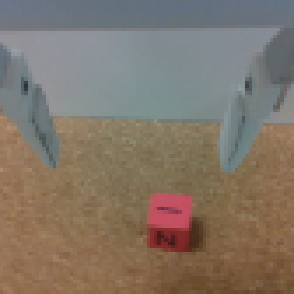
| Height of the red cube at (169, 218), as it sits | 3.6 centimetres |
